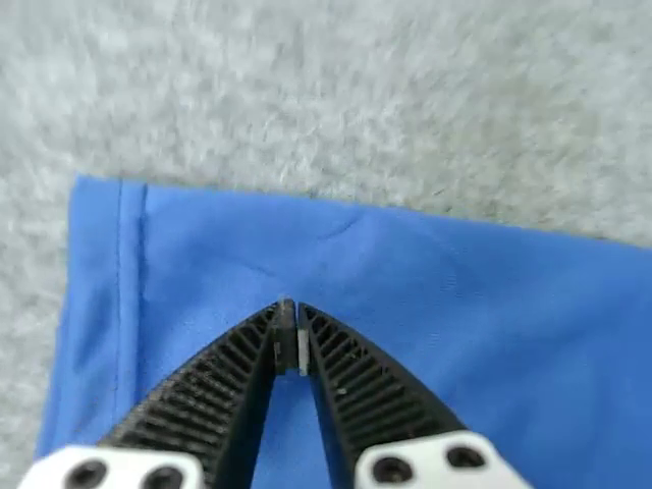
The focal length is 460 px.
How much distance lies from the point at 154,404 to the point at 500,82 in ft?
0.48

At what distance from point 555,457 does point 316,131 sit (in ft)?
0.41

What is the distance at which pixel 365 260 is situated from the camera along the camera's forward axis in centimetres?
14.1

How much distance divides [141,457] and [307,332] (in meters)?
0.05

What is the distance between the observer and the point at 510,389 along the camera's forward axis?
0.14 metres

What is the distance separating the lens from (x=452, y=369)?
0.14 m

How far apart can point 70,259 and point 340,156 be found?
0.282 feet

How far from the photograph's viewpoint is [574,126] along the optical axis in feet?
0.53

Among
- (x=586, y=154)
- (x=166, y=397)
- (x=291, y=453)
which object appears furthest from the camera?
(x=586, y=154)

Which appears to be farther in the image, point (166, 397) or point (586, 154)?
point (586, 154)

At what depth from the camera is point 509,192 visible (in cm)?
15.6

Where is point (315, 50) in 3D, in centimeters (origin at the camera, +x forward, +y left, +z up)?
(15.0, -0.1, 6.1)

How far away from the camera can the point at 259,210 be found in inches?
5.43

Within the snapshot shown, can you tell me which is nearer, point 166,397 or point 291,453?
point 166,397

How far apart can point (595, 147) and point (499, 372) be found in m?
0.09

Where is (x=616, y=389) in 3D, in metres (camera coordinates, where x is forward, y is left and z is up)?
(0.150, -0.098, -0.049)

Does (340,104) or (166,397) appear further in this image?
(340,104)

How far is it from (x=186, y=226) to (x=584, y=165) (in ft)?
0.44

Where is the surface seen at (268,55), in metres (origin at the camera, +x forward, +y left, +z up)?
(0.148, 0.014, 0.058)

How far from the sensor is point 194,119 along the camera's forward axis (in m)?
0.14

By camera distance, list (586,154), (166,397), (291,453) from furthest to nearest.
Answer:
(586,154) > (291,453) > (166,397)

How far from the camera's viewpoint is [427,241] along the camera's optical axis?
14.4 centimetres

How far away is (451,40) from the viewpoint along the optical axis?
15.8 centimetres
